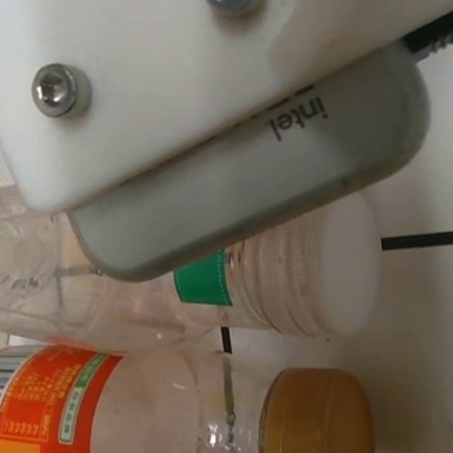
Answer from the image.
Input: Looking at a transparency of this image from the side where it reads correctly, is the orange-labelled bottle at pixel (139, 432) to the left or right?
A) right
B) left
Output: B
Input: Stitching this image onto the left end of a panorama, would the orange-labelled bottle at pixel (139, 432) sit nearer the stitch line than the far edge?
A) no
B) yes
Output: A
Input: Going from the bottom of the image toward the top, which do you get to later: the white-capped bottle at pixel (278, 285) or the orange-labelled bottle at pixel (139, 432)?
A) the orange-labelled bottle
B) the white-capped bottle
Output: B
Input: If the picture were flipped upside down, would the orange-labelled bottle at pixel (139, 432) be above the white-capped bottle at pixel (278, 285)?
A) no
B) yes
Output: B
